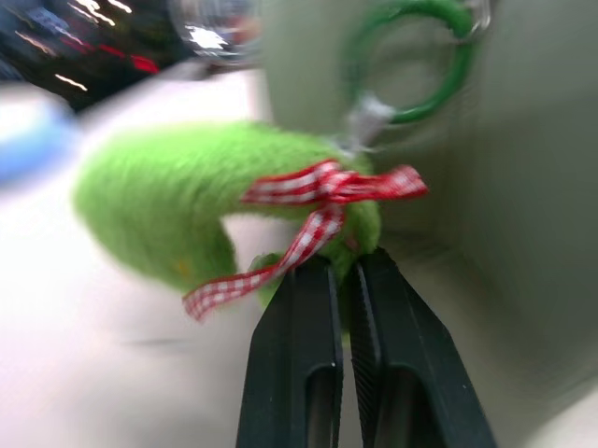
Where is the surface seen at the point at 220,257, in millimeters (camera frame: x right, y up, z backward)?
(-20, -8, -95)

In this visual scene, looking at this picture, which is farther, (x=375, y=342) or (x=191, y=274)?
(x=191, y=274)

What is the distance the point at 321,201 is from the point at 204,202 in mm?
27

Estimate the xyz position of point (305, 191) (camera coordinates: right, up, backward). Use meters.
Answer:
(0.001, 0.007, -0.076)

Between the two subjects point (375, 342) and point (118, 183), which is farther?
point (118, 183)

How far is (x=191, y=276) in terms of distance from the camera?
0.324 feet

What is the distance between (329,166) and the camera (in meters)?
0.076

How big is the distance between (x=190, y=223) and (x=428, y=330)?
0.187 feet

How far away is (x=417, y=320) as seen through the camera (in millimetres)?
67

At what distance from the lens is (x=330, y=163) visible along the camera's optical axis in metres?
0.077

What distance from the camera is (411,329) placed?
0.065 metres

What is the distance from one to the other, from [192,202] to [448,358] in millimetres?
61

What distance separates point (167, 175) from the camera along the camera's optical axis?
0.085 metres

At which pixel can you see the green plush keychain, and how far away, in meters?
(177,210), 0.086 meters

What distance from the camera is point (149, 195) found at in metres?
0.087

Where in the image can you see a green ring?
[410,55]

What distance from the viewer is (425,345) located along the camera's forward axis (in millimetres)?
63

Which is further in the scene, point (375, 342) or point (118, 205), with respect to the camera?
point (118, 205)
